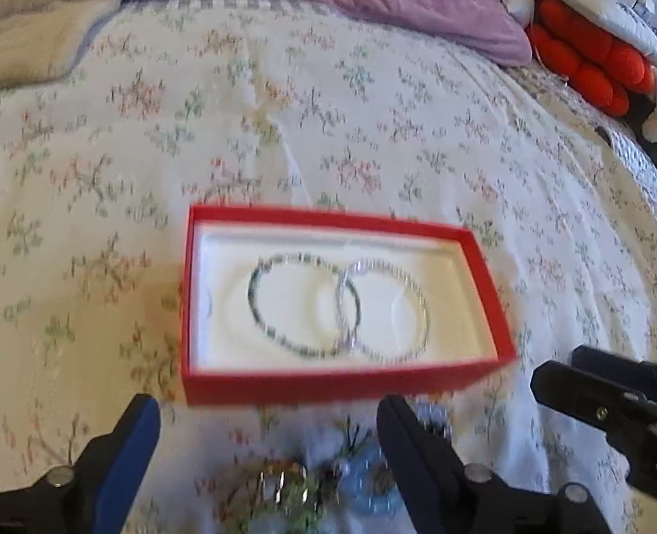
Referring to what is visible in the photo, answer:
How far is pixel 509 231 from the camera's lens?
1.110ft

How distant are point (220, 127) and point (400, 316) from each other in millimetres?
221

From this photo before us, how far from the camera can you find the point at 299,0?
47.9 centimetres

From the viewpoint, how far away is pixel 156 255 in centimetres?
21.8

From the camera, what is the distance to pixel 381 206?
30.6 cm

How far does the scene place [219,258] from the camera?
19.0 centimetres

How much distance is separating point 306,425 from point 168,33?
0.41m

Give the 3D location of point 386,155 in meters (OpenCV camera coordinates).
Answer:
(0.057, -0.106, 0.345)

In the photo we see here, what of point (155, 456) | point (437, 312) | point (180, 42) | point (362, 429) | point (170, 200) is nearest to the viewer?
point (155, 456)

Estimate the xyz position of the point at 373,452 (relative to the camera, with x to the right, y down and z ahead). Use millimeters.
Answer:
(29, 104, 195)

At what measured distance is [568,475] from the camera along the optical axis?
0.703ft

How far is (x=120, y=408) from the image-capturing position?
0.16 m

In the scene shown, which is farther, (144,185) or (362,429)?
(144,185)

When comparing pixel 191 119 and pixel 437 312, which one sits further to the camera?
pixel 191 119

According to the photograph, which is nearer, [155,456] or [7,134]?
[155,456]

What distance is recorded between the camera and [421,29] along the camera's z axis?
57.8 cm

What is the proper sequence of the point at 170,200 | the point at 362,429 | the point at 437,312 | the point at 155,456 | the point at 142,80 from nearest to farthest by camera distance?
the point at 155,456
the point at 362,429
the point at 437,312
the point at 170,200
the point at 142,80

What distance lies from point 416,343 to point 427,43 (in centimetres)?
51.4

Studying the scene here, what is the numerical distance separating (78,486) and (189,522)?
113 mm

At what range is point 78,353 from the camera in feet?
0.56

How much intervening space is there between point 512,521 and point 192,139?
1.038 ft

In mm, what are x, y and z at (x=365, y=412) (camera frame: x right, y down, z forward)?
(24, 83, 206)

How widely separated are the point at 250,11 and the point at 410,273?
1.312 ft
